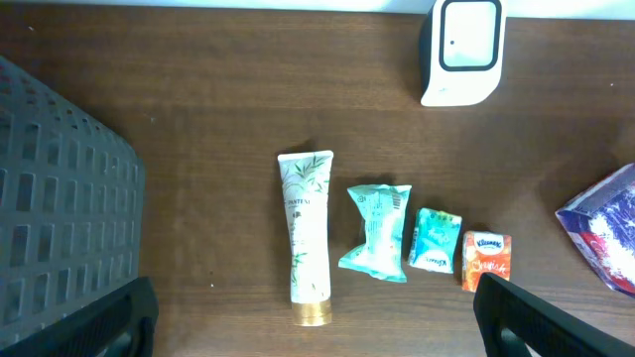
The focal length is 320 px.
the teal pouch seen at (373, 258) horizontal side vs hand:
Right
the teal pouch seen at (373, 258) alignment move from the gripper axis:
Right 6.6 cm, down 18.1 cm
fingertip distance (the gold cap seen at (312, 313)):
30.9 cm
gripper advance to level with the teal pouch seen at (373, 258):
23.2 cm
